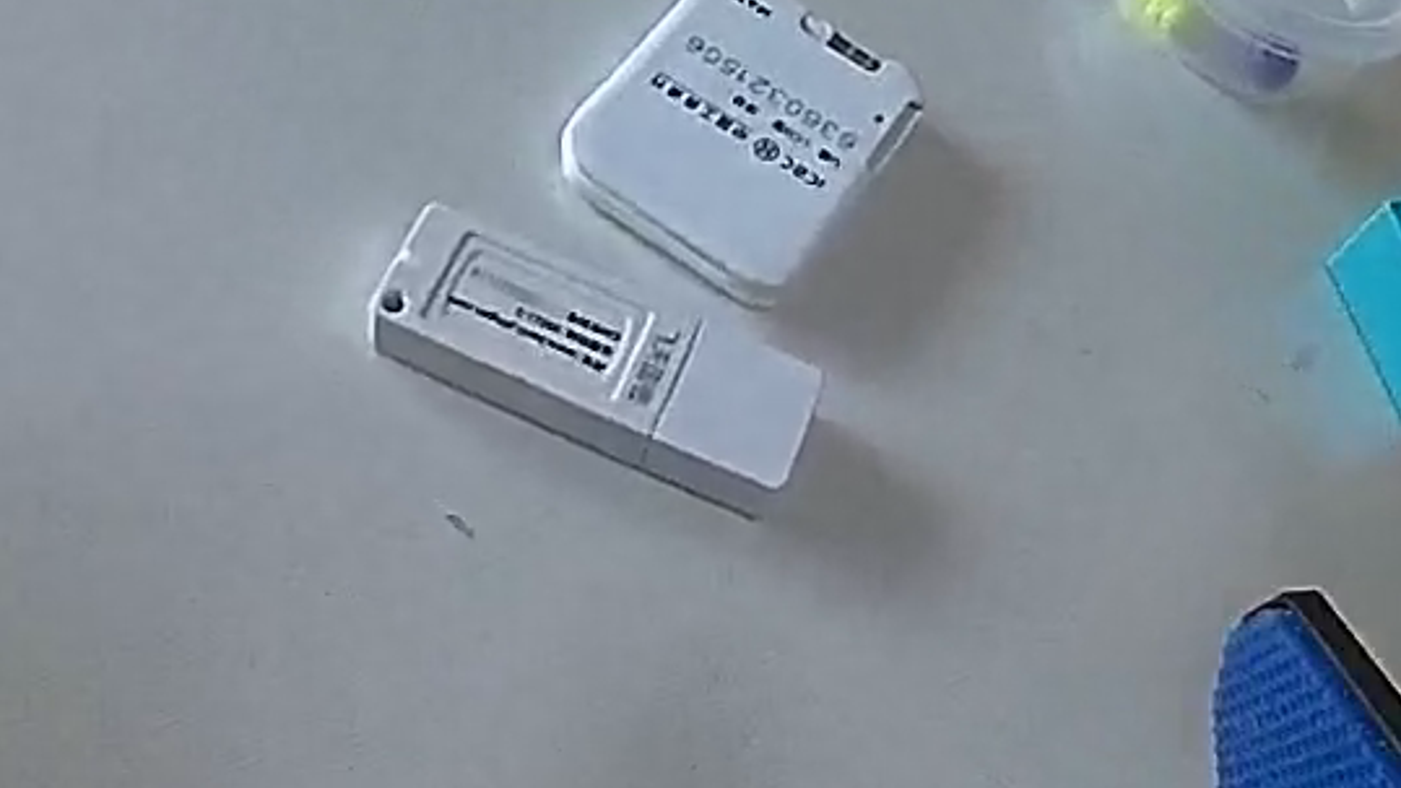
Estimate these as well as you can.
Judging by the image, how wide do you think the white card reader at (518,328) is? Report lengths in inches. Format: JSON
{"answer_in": 0.8}
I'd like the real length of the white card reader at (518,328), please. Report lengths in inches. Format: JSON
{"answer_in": 2.2}
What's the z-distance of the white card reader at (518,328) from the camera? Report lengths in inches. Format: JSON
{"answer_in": 7.9}
